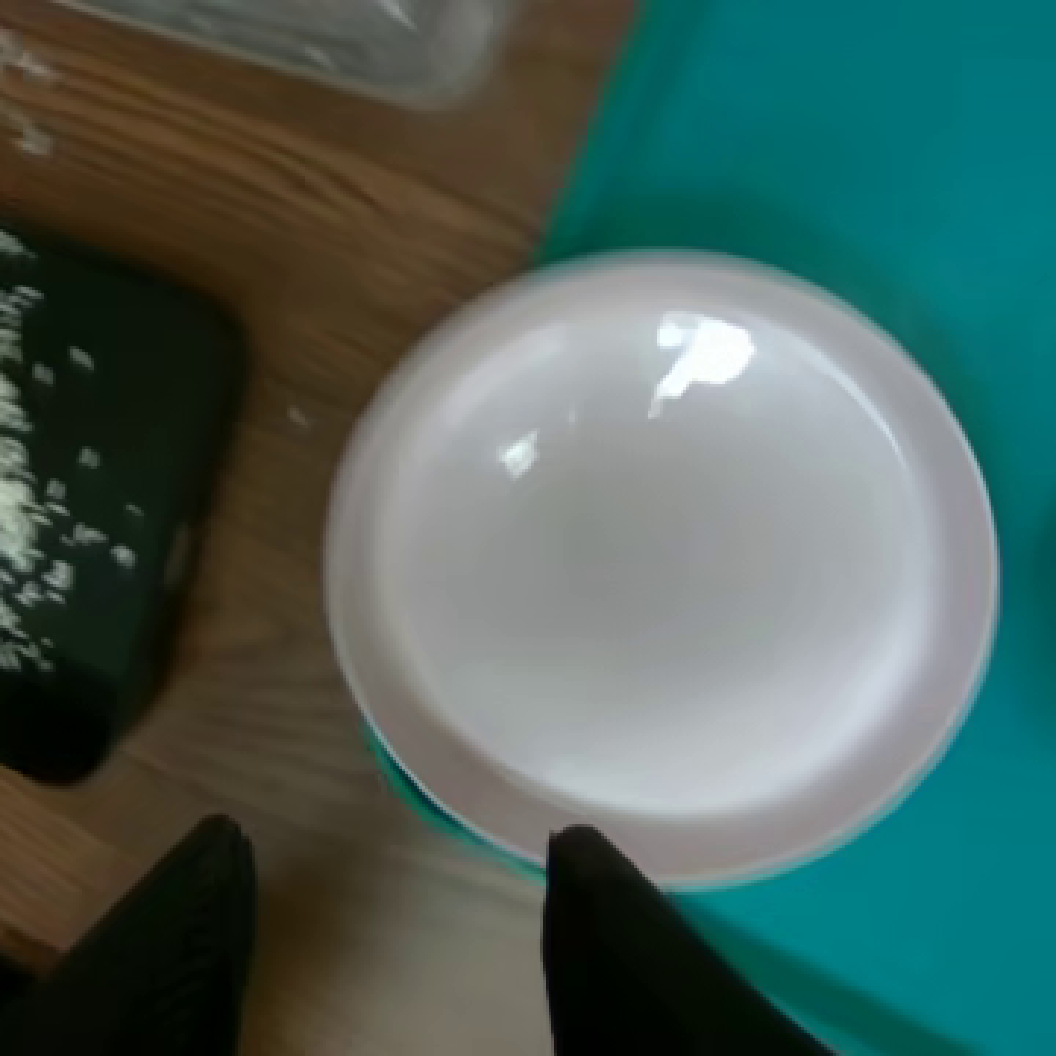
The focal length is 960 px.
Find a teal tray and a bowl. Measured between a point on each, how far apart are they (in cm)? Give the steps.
Teal tray: pixel (1007, 162), depth ~ 25.2 cm
Bowl: pixel (664, 547), depth ~ 29.0 cm
Difference in the image plane ~ 13.2 cm
Depth difference = 29.0 - 25.2 = 3.8 cm
Distance = sqrt(difference in the image plane**2 + depth difference**2) = sqrt(13.2**2 + 3.8**2) = 13.7 cm
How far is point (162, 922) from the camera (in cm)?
7.0
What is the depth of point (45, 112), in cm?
33.4
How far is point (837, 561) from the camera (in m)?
0.276
